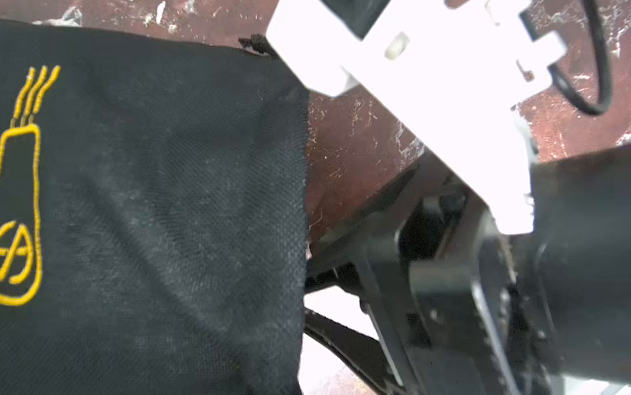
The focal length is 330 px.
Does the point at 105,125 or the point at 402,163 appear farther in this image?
the point at 402,163

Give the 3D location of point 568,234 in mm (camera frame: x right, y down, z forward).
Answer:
(60, 8, 88)

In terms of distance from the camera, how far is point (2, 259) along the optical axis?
0.125 m

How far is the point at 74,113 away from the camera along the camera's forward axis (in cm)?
13.5

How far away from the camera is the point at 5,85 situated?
13.8 centimetres

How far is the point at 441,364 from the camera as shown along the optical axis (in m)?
0.084

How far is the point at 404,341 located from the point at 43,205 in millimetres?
150

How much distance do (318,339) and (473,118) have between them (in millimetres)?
101

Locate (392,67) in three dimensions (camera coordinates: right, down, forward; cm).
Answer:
(2.0, -3.3, 9.1)

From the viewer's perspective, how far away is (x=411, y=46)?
0.295ft

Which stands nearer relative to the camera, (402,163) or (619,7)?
(402,163)

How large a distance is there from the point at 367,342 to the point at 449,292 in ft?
0.236

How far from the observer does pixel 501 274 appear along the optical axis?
0.086 metres

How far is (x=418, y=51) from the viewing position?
9.0 cm

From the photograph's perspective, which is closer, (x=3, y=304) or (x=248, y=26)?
(x=3, y=304)

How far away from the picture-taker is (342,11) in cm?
8.9

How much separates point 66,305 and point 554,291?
0.163m

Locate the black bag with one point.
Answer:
(110, 204)
